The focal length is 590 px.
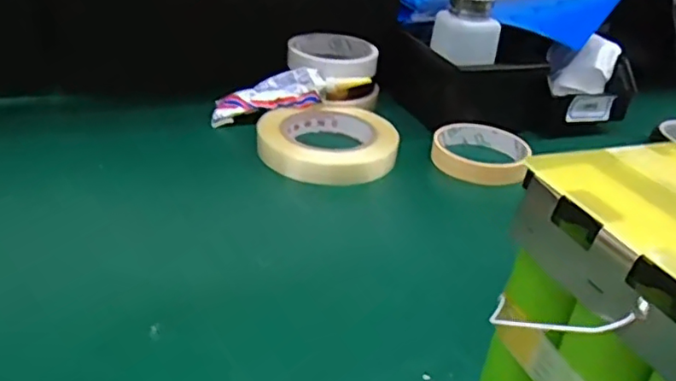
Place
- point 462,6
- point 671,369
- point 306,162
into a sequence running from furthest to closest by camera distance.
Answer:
1. point 462,6
2. point 306,162
3. point 671,369

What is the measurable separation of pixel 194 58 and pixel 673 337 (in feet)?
1.733

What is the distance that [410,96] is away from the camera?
60.7cm

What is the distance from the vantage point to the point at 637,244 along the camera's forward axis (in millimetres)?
172

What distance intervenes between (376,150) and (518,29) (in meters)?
0.196

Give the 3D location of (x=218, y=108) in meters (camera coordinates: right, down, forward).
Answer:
(-0.113, -0.076, 0.551)

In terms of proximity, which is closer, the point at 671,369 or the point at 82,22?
the point at 671,369

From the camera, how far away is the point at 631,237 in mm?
176

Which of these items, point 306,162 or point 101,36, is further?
point 101,36

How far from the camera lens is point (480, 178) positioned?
1.628ft

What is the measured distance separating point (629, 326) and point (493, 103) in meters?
0.435

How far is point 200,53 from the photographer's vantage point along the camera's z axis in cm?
59.4

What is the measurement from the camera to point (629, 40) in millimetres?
719

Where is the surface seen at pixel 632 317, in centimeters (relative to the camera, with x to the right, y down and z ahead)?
(8.5, 3.7, 16.9)

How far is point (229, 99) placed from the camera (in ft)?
1.826

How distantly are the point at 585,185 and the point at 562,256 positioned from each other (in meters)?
0.026

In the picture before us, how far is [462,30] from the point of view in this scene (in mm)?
540

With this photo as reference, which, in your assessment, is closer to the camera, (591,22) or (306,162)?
(306,162)

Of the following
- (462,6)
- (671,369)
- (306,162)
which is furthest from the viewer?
(462,6)

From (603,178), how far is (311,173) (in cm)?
29.7

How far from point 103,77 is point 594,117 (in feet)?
1.609

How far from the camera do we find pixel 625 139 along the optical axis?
0.610 meters

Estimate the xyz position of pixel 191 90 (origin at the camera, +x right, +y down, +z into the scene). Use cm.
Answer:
(-15.2, -10.4, 60.9)
